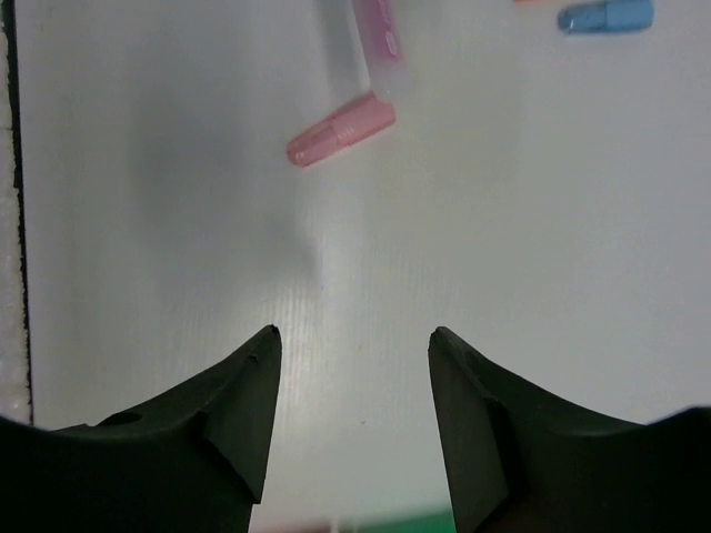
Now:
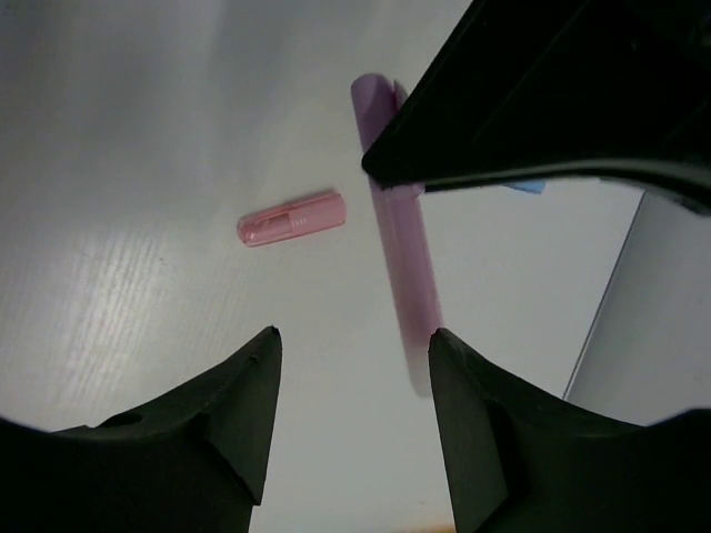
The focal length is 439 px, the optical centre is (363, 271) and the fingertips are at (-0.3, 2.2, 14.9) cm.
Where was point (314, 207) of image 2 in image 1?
[356, 111]
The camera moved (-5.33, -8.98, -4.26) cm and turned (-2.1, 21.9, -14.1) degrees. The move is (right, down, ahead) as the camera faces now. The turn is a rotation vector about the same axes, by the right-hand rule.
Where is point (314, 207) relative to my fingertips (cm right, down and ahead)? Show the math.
Match in image 1: (356, 111)
Lens distortion: small
Corrected for the turn = (356, 111) rotated by (2.1, -21.9, 14.1) degrees = (226, 63)
Disparity in y = 63 - 207 = -144 px
Pixels from centre = 63 - 271 = -208 px
Depth = (focal length · move down - pixels from centre · move ahead) / disparity = (439 · (-8.98) - (-208) · (-4.26)) / (-144) = (-3942.22 - 886.08) / (-144) = -4828.3 / (-144) = 33.5 cm
Right of the camera = (x - centre x) · depth / focal length = (314 - 363) · 33.5 / 439 = -3.7 cm
Down from the camera = (y - centre y) · depth / focal length = (207 - 271) · 33.5 / 439 = -4.9 cm
From the fingertips = (right, down, depth) - fingertips = (-3.7, -4.9, 33.5) - (-0.3, 2.2, 14.9) = (-3.4, -7.1, 18.6) cm
Between the fingers? no
